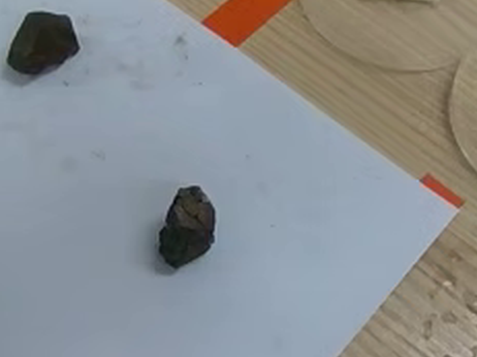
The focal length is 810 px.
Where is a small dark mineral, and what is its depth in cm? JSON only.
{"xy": [188, 228], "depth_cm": 28.0}
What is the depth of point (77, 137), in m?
0.311
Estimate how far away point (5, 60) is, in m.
0.322
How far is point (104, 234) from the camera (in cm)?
29.5
